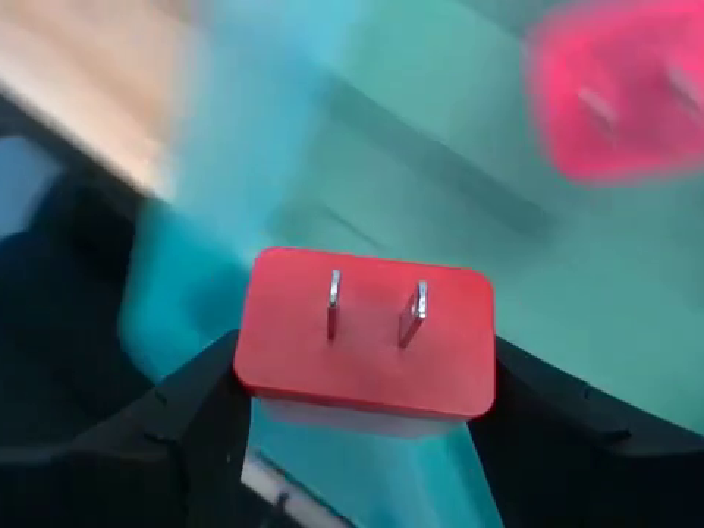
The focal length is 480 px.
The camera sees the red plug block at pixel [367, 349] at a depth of 87 millimetres.
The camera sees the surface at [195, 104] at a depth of 185 millimetres.
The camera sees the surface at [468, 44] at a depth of 140 millimetres.
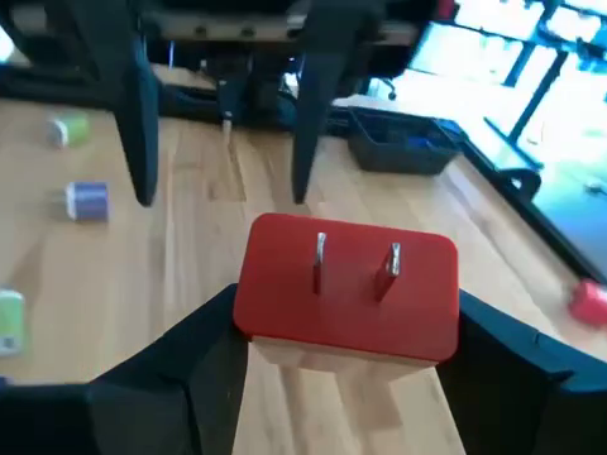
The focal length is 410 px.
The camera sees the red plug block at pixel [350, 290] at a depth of 89 millimetres.
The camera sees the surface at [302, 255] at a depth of 92 millimetres.
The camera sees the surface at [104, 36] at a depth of 151 millimetres.
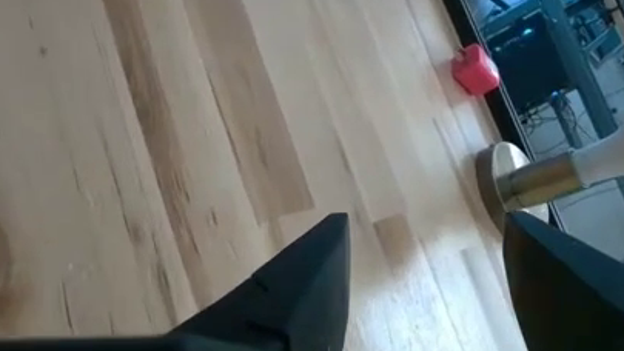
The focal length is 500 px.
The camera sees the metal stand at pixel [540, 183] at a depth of 428 millimetres.
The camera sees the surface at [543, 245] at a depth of 82 millimetres.
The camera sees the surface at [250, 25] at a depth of 304 millimetres.
